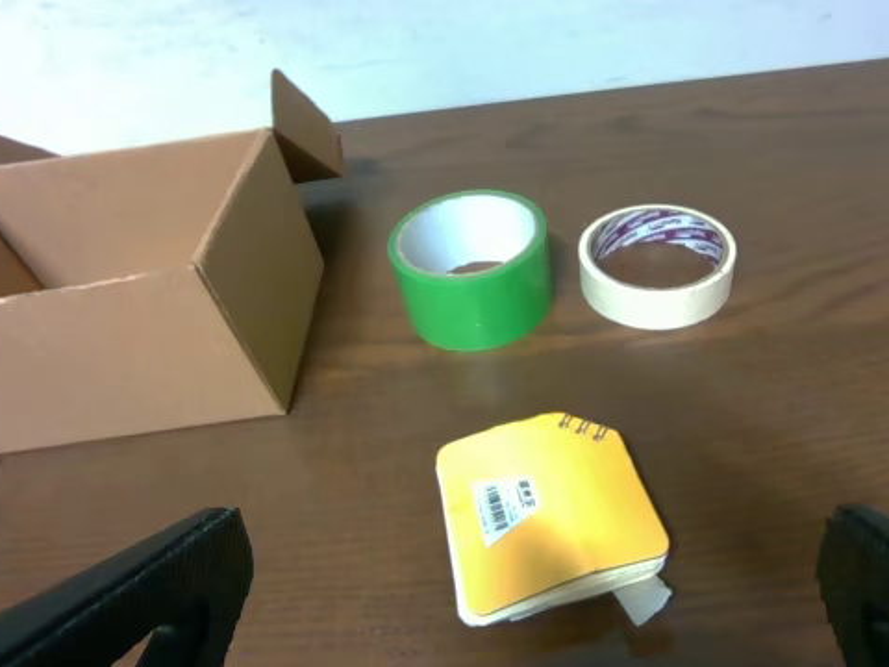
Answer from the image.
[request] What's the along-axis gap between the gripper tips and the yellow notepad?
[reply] The forward offset of the yellow notepad from the gripper's fingertips along the gripper's axis is 0.110 m.
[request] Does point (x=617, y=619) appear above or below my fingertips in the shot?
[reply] Point (x=617, y=619) appears below the fingertips in the shot.
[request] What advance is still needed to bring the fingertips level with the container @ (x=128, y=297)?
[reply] The approach-axis offset between the TCP and the container is 0.157 m.
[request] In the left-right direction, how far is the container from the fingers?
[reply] The horizontal offset in the image from the tool tip to the container is 0.167 m to the left.
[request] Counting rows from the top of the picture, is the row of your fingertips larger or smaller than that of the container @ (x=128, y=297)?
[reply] The row number is larger for the fingertips.
